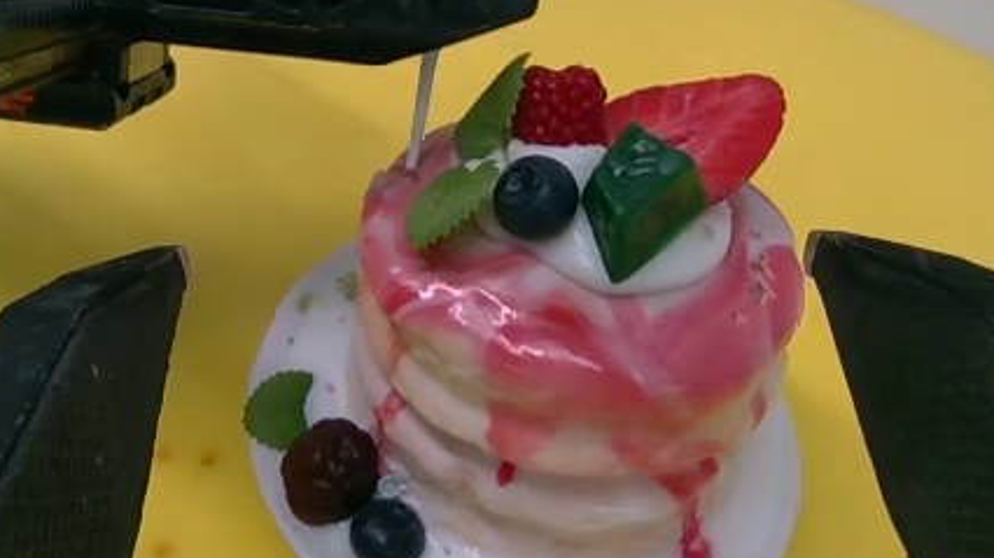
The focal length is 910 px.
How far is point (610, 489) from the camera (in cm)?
16.3
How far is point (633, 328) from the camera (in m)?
0.150
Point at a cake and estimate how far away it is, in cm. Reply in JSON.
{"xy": [582, 276], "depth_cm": 15.2}
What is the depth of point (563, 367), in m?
0.150
